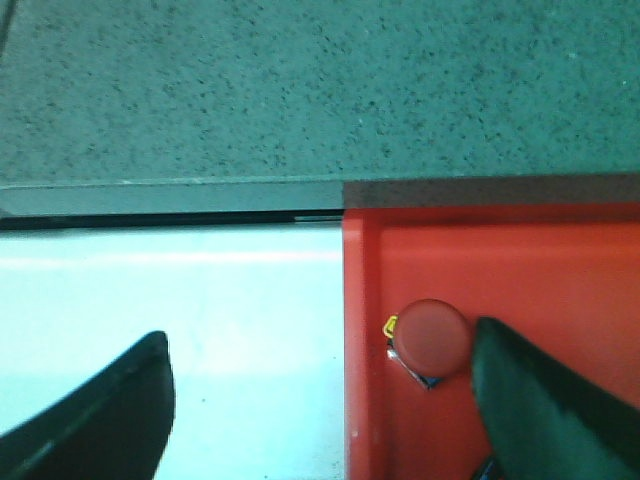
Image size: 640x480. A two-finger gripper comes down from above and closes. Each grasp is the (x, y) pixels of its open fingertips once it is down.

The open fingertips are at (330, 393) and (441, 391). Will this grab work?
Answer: No

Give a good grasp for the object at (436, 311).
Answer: [[381, 306], [474, 384]]

